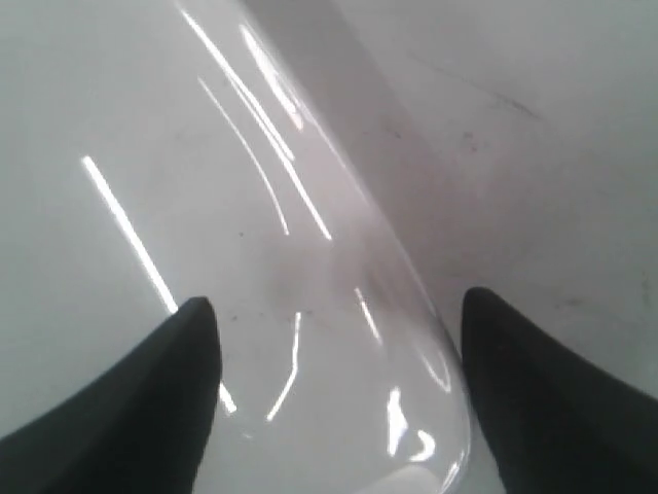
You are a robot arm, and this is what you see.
Estimate the distance between the camera and the point at 386,36.
Answer:
133 millimeters.
How far apart, point to point, are the point at 386,36 and the point at 376,156?
Answer:
31 millimeters.
What's the distance from my viewpoint to the point at 587,266?
Answer:
131 millimeters.
What distance separates the point at 280,339 from the camera?
Answer:
148 millimeters.
Which sits further from the lens, the point at 24,224 or the point at 376,156?
Answer:
The point at 24,224.
Give me the depth of the point at 189,150.
Answer:
146 millimeters.
